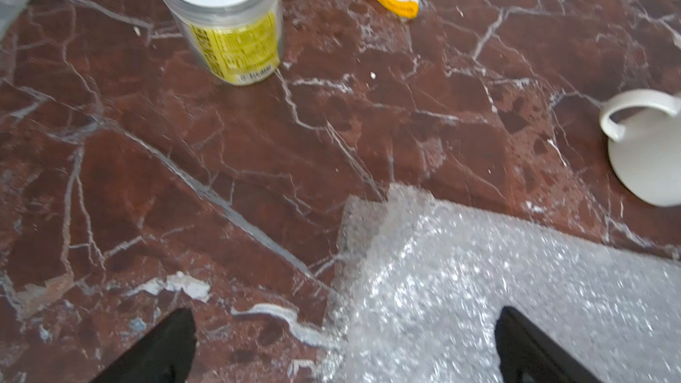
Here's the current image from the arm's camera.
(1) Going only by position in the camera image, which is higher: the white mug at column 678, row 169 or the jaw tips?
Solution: the white mug at column 678, row 169
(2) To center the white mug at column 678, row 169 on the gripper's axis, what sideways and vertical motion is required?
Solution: 10.5in right and 1.5in down
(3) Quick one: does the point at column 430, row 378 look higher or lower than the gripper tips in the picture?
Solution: lower
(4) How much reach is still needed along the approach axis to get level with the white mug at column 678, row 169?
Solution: 5.9in
